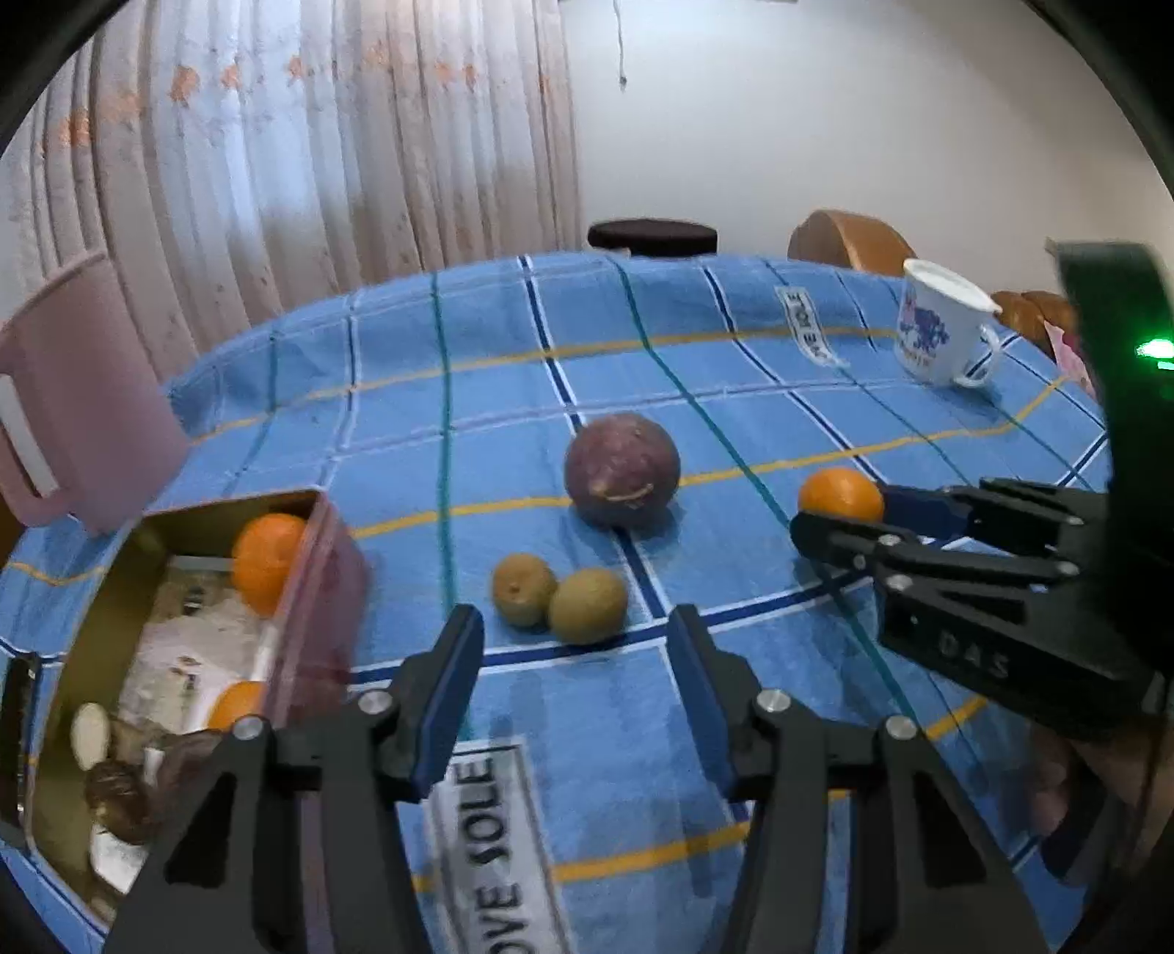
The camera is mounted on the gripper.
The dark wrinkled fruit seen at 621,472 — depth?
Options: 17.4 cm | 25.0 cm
17.4 cm

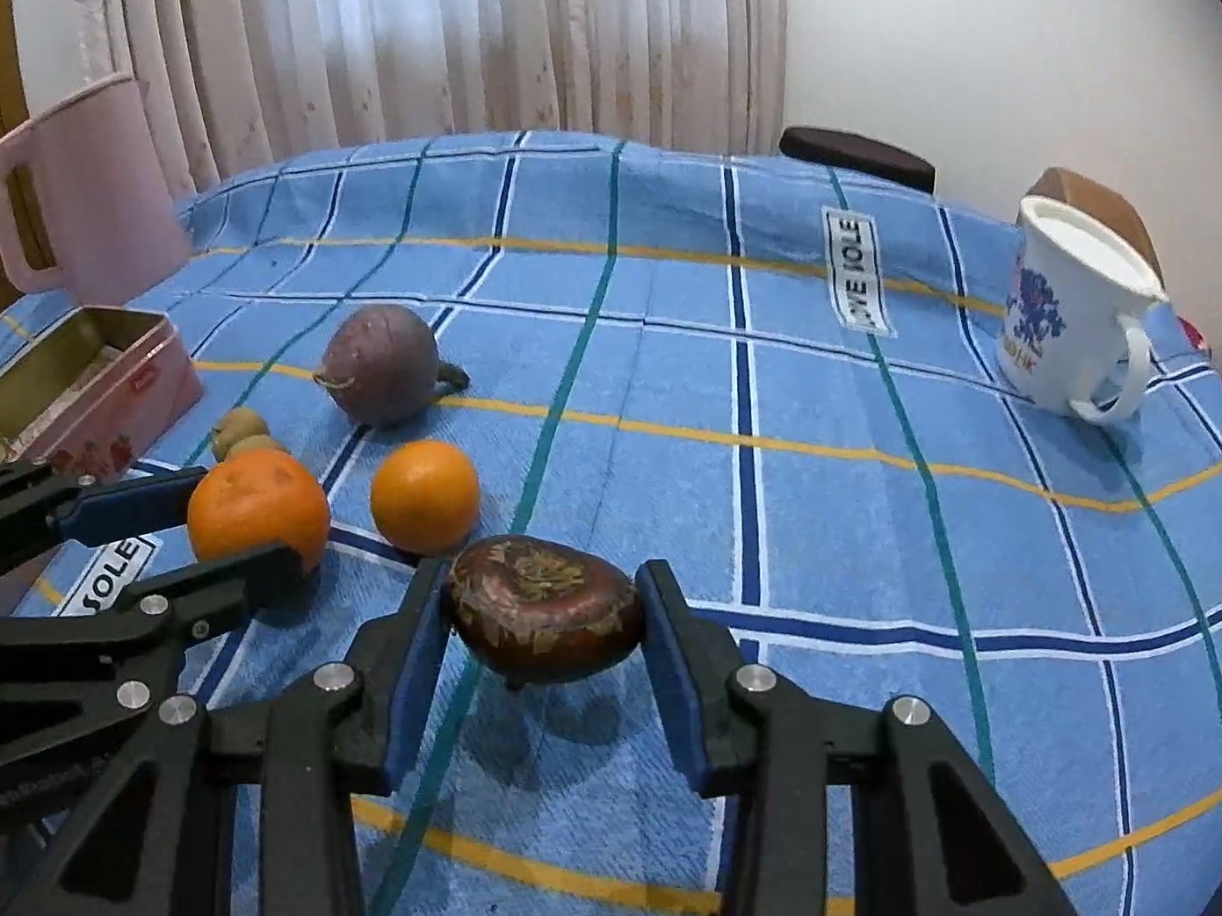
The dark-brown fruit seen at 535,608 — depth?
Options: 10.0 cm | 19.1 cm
10.0 cm

